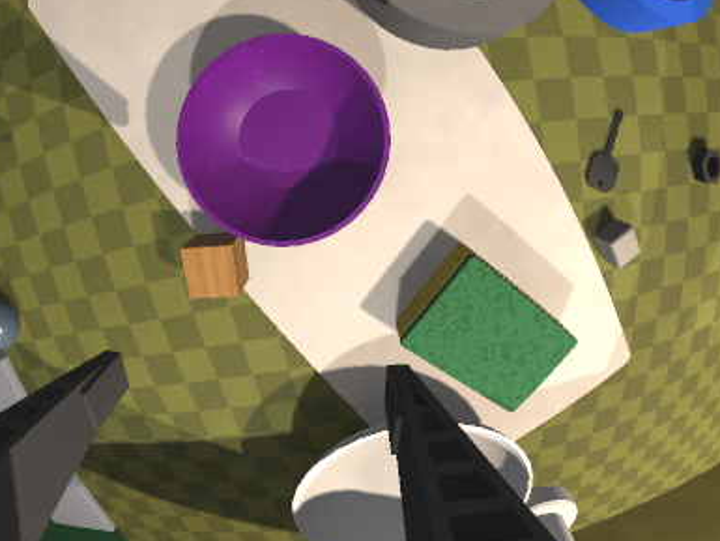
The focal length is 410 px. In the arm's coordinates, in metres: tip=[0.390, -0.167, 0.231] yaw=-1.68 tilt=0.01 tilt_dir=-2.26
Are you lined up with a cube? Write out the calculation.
Cube: at (216, 264)
Going straight down, the gripper lands at: (298, 237)
Error right in the picture ~ -0.043 m
Error up in the picture ~ -0.008 m
Picture right, in the arm's axes = (cos(yaw), sin(yaw)) = (cos(-1.68), sin(-1.68)) = (-0.109, -0.994)
Picture up, in the arm's axes = (-sin(yaw), cos(yaw)) = (0.994, -0.109)
Move = error right * picture right + error up * picture up = -0.043 * (-0.109, -0.994) + (-0.008) * (0.994, -0.109) = (-0.003, 0.044) m
Goal = tip + move = (0.390, -0.167) + (-0.003, 0.044) = (0.387, -0.123) m
Length of the move = sqrt((-0.003)**2 + 0.044**2) = 0.044 m
Lined up (within 0.02 m)? 0.044 >= 0.02, so no
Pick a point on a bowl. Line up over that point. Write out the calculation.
Bowl: at (283, 139)
Going straight down, the gripper lands at: (298, 237)
Error right in the picture ~ -0.008 m
Error up in the picture ~ 0.057 m
Picture right, in the arm's axes = (cos(yaw), sin(yaw)) = (cos(-1.68), sin(-1.68)) = (-0.109, -0.994)
Picture up, in the arm's axes = (-sin(yaw), cos(yaw)) = (0.994, -0.109)
Move = error right * picture right + error up * picture up = -0.008 * (-0.109, -0.994) + 0.057 * (0.994, -0.109) = (0.058, 0.002) m
Goal = tip + move = (0.390, -0.167) + (0.058, 0.002) = (0.448, -0.165) m
Length of the move = sqrt(0.058**2 + 0.002**2) = 0.058 m
Lined up to begin with (within 0.02 m)? 0.058 >= 0.02, so no
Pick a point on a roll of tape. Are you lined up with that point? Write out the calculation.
Roll of tape: at (449, 12)
Going straight down, the gripper lands at: (298, 237)
Error right in the picture ~ 0.073 m
Error up in the picture ~ 0.122 m
Picture right, in the arm's axes = (cos(yaw), sin(yaw)) = (cos(-1.68), sin(-1.68)) = (-0.109, -0.994)
Picture up, in the arm's axes = (-sin(yaw), cos(yaw)) = (0.994, -0.109)
Move = error right * picture right + error up * picture up = 0.073 * (-0.109, -0.994) + 0.122 * (0.994, -0.109) = (0.113, -0.086) m
Goal = tip + move = (0.390, -0.167) + (0.113, -0.086) = (0.503, -0.253) m
Length of the move = sqrt(0.113**2 + (-0.086)**2) = 0.142 m
Lined up (within 0.02 m)? 0.142 >= 0.02, so no
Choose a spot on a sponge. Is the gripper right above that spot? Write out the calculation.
Sponge: at (483, 330)
Going straight down, the gripper lands at: (298, 237)
Error right in the picture ~ 0.110 m
Error up in the picture ~ -0.046 m
Picture right, in the arm's axes = (cos(yaw), sin(yaw)) = (cos(-1.68), sin(-1.68)) = (-0.109, -0.994)
Picture up, in the arm's axes = (-sin(yaw), cos(yaw)) = (0.994, -0.109)
Move = error right * picture right + error up * picture up = 0.110 * (-0.109, -0.994) + (-0.046) * (0.994, -0.109) = (-0.058, -0.104) m
Goal = tip + move = (0.390, -0.167) + (-0.058, -0.104) = (0.332, -0.271) m
Length of the move = sqrt((-0.058)**2 + (-0.104)**2) = 0.119 m
Lined up (within 0.02 m)? 0.119 >= 0.02, so no
